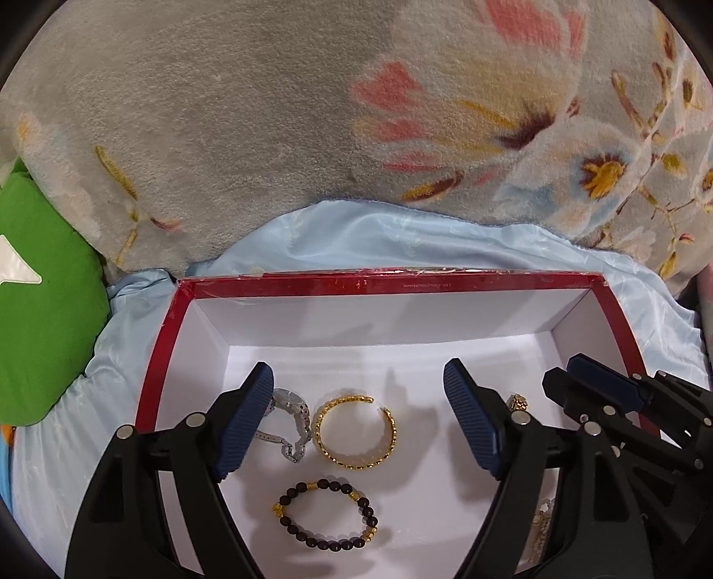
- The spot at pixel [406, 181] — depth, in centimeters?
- 21.6 cm
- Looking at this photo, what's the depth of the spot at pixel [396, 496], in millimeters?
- 150 mm
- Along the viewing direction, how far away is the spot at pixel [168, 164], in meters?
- 0.170 m
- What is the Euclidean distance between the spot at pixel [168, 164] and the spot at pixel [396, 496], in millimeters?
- 309 mm
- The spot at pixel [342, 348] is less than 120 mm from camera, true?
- nope
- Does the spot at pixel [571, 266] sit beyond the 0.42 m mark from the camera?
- nope
